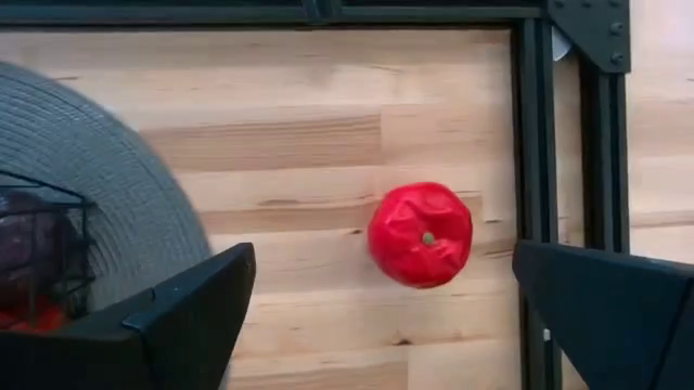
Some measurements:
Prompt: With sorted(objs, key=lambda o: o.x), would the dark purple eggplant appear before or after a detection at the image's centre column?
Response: before

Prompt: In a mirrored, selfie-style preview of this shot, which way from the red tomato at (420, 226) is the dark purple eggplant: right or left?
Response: right

